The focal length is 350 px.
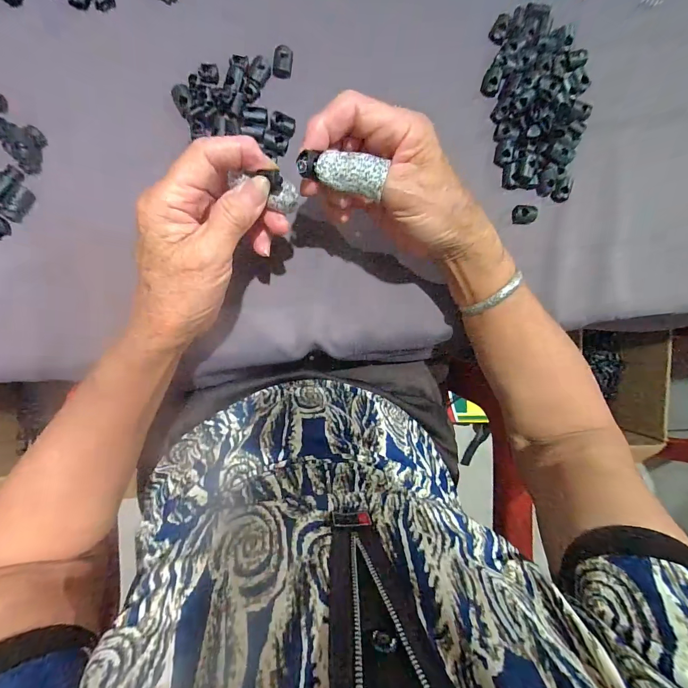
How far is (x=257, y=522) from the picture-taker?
225 millimetres

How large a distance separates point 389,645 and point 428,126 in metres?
0.280

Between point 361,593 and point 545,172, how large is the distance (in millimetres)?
366

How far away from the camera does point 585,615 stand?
192mm

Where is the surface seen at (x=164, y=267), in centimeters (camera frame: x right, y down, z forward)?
(-10.1, -4.3, 19.8)

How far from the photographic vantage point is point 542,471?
0.308 metres

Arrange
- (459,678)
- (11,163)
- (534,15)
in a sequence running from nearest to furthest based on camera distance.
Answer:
1. (459,678)
2. (11,163)
3. (534,15)

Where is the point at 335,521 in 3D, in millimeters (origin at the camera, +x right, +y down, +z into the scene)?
(-6, 117, 231)

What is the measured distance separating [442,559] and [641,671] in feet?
0.308

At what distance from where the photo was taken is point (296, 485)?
26.6 cm

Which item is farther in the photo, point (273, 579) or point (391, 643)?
point (273, 579)

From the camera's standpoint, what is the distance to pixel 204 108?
285mm

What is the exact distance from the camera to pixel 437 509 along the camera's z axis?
0.254m

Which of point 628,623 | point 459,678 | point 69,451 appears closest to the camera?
point 459,678

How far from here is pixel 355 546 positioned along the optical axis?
21.5 centimetres

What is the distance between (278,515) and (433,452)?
19.5cm

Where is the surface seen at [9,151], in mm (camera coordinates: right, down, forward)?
(-262, -150, 275)

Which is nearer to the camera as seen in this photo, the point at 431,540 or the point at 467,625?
the point at 467,625

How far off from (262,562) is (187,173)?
22.0cm

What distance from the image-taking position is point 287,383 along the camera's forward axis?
0.372m

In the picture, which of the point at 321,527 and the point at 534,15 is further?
the point at 534,15

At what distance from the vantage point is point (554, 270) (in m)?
0.335

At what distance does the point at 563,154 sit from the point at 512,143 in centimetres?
4.7
